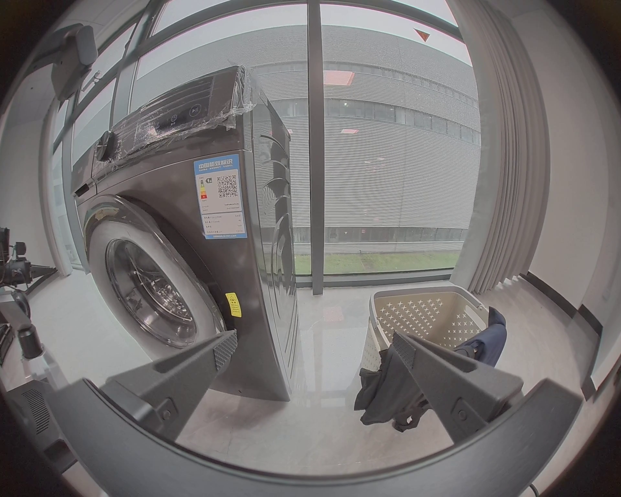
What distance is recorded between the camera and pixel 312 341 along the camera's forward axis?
0.704 m

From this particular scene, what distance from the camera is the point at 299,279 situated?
3.605 feet

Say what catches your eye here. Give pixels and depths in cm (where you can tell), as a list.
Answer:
- cream perforated laundry basket (427,314): 52.4 cm
- curtain (511,161)

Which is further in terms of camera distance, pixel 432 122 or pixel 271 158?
pixel 432 122

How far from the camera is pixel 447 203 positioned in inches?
37.37

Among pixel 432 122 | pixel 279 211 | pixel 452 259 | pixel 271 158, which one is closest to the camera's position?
pixel 271 158

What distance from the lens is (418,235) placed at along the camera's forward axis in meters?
1.045

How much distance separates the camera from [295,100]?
713 mm

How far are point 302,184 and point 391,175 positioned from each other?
532mm

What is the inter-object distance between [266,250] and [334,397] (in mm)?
574

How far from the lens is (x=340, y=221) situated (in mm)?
1014

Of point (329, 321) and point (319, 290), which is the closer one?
point (329, 321)

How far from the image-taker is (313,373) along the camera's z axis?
21.93 inches

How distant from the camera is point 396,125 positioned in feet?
2.543

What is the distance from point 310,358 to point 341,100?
4.213 feet

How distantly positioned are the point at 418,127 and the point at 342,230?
2.649 ft

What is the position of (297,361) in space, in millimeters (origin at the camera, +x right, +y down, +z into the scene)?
(-57, 462, 610)

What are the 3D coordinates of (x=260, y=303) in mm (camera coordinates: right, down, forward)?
(-83, 89, 262)
